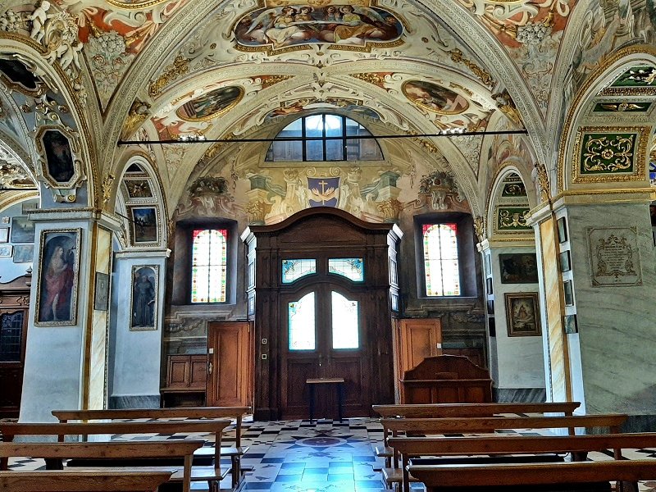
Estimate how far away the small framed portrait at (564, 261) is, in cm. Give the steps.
Edges: (564, 251), (566, 271)
True size ≈ 35.2 cm
Size in the image = √((566 - 564)² + (271 - 251)²) = 20 px
Focal length ≈ 570 px
Distance from the camera = focal length · true size / size in the image = 570 · 35.2 / 20 = 1003.2 cm
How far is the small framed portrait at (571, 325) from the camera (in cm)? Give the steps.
Edges: (570, 314), (570, 334)
True size ≈ 32.2 cm
Size in the image = 334 - 314 = 20 px
Distance from the camera = focal length · true size / size in the image = 570 · 32.2 / 20 = 917.7 cm
